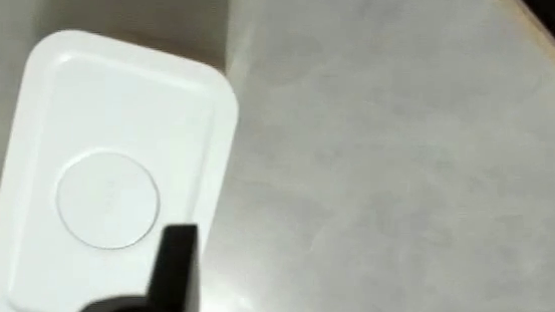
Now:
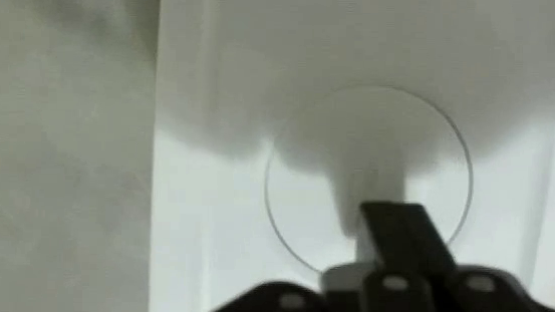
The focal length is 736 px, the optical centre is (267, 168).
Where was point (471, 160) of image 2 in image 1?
[159, 193]
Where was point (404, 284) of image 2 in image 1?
on the gripper
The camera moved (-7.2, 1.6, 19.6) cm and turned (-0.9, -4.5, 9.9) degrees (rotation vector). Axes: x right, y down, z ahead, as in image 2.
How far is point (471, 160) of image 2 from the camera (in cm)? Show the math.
Same point in image 1: (159, 193)
Lens distortion: small
Corrected for the turn = (159, 193) rotated by (0.9, 4.5, -9.9) degrees = (222, 194)
Parallax in x = 222 - 471 = -249 px
Pixels from centre = 222 - 267 = -45 px
Depth = (focal length * move right - pixels from centre * move ahead) / parallax = (736 * (-7.2) - (-45) * 19.6) / (-249) = (-5299.2 - (-882)) / (-249) = -4417.2 / (-249) = 17.7 cm
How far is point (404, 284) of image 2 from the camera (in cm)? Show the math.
Same point in image 1: it moves with the camera, so can't triangulate
Depth: about 12.6 cm
